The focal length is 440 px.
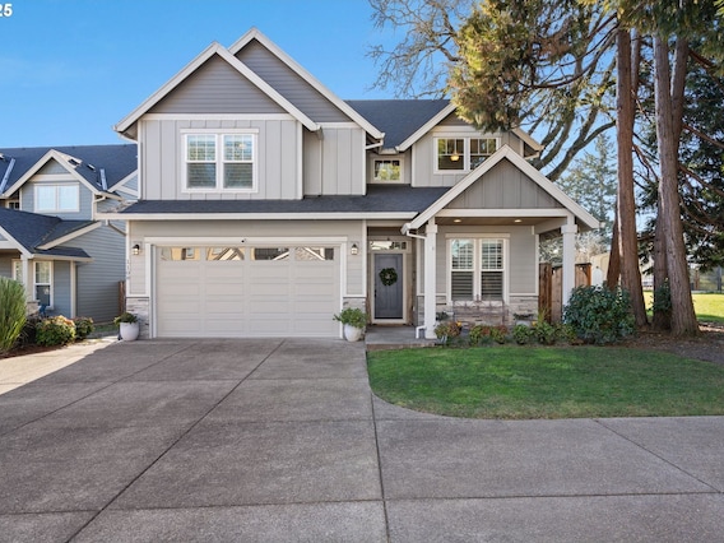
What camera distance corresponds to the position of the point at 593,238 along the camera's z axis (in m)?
60.1

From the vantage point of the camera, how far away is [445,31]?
15.9 m

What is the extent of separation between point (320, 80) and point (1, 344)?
33.1ft

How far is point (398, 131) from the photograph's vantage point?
14085 millimetres

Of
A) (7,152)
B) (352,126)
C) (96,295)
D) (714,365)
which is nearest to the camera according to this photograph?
(714,365)

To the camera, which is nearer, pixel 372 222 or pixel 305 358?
pixel 305 358

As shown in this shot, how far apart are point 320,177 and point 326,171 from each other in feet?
0.83

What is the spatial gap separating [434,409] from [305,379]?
251 centimetres

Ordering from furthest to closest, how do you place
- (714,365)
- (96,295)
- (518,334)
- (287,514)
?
(96,295) → (518,334) → (714,365) → (287,514)

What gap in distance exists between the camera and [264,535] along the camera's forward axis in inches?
112

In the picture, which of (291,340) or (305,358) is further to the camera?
(291,340)

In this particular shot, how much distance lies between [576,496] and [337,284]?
8767mm

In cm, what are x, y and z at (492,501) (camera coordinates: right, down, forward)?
(97, 171, 326)

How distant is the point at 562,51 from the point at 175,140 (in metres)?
9.79

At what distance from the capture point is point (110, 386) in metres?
6.80

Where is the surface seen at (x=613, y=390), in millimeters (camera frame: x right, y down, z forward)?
(3615, 1710, 6294)

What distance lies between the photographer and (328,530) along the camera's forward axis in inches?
114

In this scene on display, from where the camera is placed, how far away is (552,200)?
399 inches

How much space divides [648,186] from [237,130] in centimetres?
1335

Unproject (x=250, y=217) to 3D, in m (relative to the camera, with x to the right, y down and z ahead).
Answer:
(-2.80, -1.36, 11.00)

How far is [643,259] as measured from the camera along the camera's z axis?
1565cm

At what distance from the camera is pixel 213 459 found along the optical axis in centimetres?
406

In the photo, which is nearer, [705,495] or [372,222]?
[705,495]
